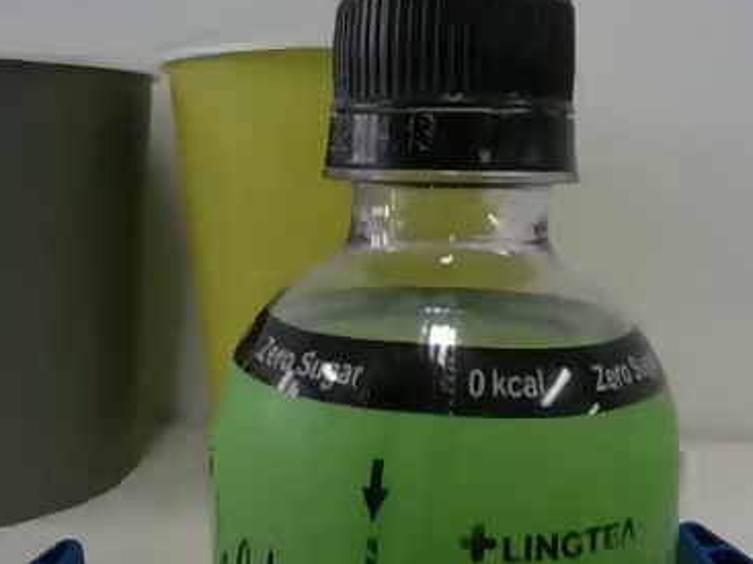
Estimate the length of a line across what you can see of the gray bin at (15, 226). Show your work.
Real span: about 22.4 cm
Opposite edges: (21, 62), (21, 519)
Span in pixels = 519 - 62 = 457 px
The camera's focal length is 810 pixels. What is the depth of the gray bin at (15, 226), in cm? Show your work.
Distance = focal length * real span / span in pixels = 810 * 22.4 / 457 = 39.7 cm
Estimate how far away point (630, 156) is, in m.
0.50
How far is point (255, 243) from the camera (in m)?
0.36
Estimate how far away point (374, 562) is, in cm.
8.2
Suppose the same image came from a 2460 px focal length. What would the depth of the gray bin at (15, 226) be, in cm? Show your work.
Distance = focal length * real span / span in pixels = 2460 * 22.4 / 457 = 120.6 cm
